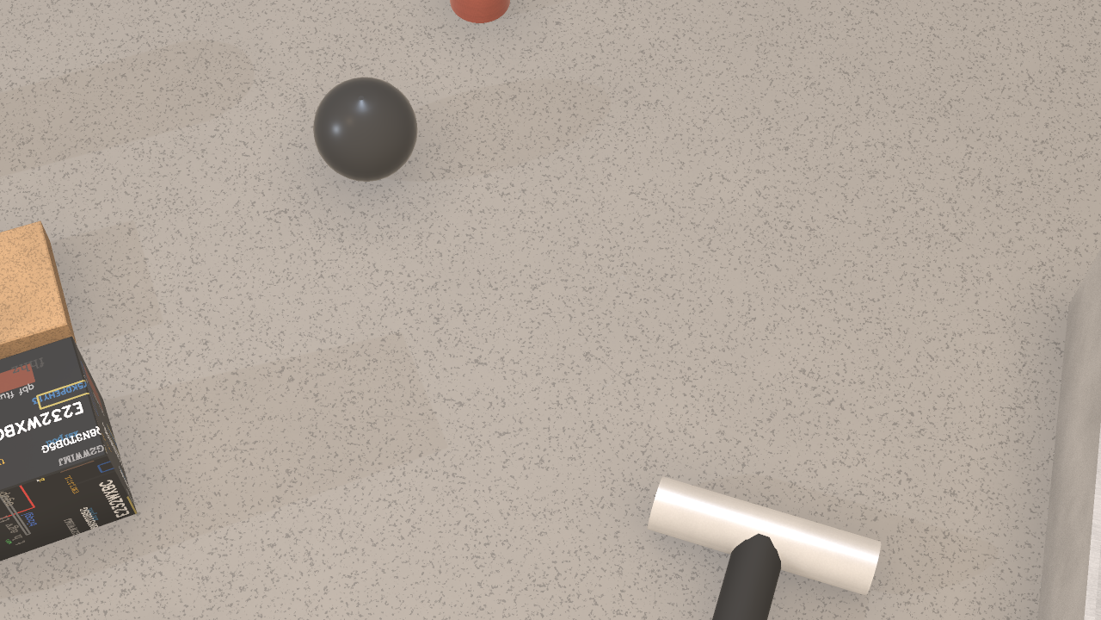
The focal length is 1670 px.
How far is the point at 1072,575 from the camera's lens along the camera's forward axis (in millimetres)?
758

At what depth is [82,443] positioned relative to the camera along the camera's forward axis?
773 millimetres

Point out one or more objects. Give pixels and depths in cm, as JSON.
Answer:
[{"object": "hammer", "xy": [760, 547], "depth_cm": 79.9}]

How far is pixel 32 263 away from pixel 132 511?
0.489ft

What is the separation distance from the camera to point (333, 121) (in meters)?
0.89

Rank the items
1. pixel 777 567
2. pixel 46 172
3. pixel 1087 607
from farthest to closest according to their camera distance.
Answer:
pixel 46 172 > pixel 777 567 > pixel 1087 607

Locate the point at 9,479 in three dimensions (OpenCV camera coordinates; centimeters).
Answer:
(-24.8, 7.7, 76.3)

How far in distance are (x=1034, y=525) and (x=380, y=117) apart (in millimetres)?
396

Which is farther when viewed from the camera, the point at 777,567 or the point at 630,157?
the point at 630,157

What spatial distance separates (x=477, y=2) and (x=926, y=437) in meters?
0.36

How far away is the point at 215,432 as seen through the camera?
2.799 ft

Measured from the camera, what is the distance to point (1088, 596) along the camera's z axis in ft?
2.38

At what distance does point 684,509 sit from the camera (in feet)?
2.65

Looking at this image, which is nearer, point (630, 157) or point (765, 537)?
point (765, 537)

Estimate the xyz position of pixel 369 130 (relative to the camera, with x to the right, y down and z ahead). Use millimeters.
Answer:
(-96, -95, 886)

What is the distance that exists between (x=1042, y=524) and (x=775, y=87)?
0.29 m

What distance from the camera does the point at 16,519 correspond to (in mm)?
788

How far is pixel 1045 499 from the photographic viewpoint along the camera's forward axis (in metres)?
0.84
